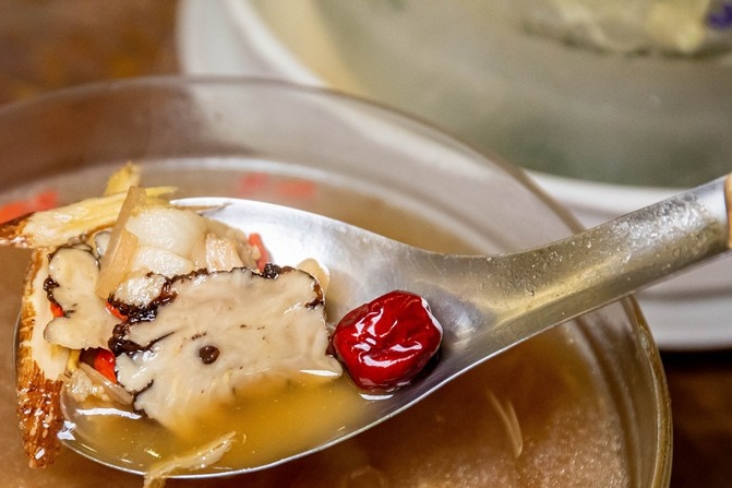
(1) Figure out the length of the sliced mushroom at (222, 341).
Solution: 41 mm
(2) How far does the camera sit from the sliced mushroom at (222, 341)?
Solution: 316 mm
